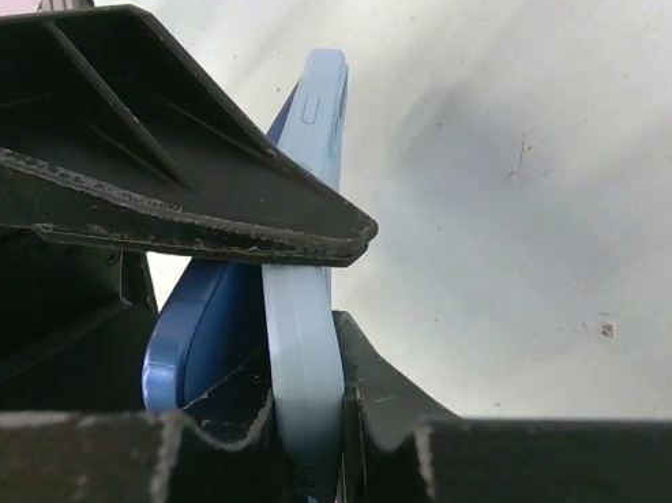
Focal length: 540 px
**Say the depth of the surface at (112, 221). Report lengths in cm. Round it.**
9 centimeters

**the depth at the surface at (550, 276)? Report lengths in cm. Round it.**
18 centimeters

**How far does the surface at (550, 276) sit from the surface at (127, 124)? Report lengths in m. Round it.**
0.14 meters

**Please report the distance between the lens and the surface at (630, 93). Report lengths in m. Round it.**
0.17 meters

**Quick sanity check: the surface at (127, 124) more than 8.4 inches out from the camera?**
no

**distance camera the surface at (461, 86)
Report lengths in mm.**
216 millimeters

